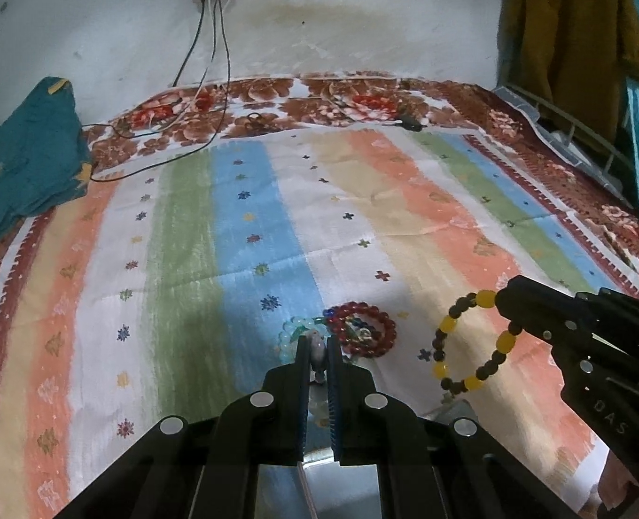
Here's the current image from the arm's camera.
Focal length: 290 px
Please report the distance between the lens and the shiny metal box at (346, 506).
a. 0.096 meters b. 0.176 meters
b
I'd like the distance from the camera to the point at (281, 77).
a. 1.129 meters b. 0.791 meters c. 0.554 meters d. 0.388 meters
b
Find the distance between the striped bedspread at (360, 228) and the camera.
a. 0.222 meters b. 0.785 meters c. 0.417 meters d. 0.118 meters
c
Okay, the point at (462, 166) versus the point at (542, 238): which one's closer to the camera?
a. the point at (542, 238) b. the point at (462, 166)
a
